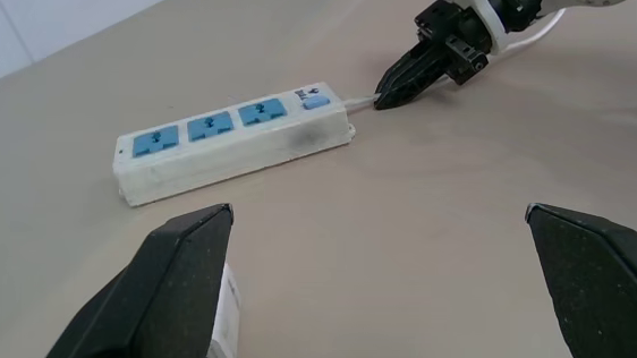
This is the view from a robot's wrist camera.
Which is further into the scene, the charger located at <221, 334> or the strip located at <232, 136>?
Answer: The strip.
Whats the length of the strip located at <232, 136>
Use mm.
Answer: 170 millimetres.
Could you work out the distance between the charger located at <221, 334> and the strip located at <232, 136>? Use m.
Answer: 0.160 metres.
